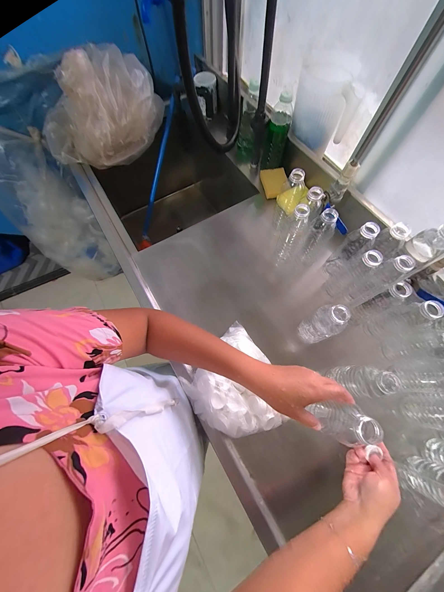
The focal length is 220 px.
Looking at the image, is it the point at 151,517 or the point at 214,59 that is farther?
the point at 214,59

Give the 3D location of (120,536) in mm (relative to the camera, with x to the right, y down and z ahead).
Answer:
(-87, 208, 188)

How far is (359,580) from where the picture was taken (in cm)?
37.6

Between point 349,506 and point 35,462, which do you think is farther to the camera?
point 349,506

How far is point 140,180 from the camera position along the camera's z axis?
112.2 centimetres

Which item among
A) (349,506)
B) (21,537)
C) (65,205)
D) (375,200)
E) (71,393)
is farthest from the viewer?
(65,205)

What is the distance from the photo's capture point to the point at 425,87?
44.3 cm

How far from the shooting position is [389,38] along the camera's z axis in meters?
0.46

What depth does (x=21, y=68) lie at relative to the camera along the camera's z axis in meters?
0.83

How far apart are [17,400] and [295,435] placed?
1.526 ft

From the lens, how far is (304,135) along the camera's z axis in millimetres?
626

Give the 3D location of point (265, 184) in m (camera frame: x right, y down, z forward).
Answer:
(0.139, -0.356, 0.694)

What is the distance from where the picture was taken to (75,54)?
2.051ft

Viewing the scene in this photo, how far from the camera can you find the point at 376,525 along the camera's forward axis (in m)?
0.31

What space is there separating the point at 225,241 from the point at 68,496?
56.9 centimetres

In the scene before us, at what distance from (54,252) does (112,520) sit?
5.039 feet

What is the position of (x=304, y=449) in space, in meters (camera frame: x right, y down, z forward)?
(0.172, 0.318, 0.453)

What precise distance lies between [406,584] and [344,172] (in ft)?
2.50

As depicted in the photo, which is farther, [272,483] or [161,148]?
[161,148]

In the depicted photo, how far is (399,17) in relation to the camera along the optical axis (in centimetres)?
43.1

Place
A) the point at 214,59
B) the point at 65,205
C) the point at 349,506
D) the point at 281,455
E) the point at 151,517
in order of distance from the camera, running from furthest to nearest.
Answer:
the point at 65,205 > the point at 214,59 > the point at 281,455 > the point at 349,506 > the point at 151,517

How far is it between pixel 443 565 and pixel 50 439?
66.7 cm

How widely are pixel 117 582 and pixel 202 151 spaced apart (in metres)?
1.29
